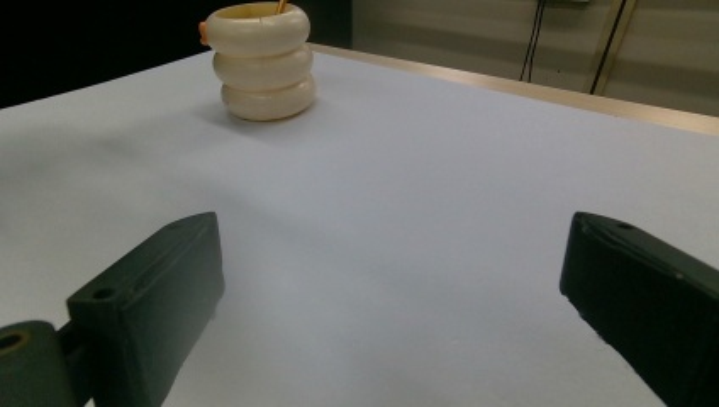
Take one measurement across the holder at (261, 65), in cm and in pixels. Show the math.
Real size ≈ 9.6 cm
Opposite edges: (214, 67), (312, 56)
Size in the image = √((312 − 214)² + (67 − 56)²) = 99 px
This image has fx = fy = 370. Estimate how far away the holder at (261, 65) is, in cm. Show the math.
Depth = focal length × real size ÷ size in the image = 370 × 9.6 ÷ 99 = 35.9 cm
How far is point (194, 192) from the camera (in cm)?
28.8
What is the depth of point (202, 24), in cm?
34.8
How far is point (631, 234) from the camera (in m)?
0.075
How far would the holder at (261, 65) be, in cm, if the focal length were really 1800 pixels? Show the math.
Depth = focal length × real size ÷ size in the image = 1800 × 9.6 ÷ 99 = 174.5 cm
